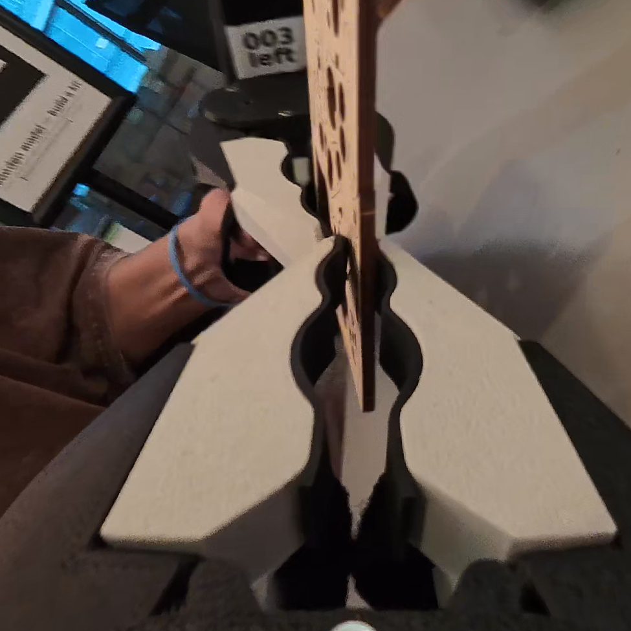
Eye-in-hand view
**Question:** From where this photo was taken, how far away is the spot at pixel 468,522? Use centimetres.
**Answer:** The spot at pixel 468,522 lies at roughly 6.5 cm from the camera.

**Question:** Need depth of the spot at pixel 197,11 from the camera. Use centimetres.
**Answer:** From the viewpoint of this photo, the spot at pixel 197,11 is 123.4 cm away.

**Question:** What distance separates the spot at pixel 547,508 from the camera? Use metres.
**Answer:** The spot at pixel 547,508 is at a depth of 0.065 m.

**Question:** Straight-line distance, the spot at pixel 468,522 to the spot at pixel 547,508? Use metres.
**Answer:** The straight-line distance between the spot at pixel 468,522 and the spot at pixel 547,508 is 0.011 m.

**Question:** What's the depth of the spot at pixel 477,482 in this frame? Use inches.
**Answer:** The camera sees the spot at pixel 477,482 at a depth of 2.7 in.

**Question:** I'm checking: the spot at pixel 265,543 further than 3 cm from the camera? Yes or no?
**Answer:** yes

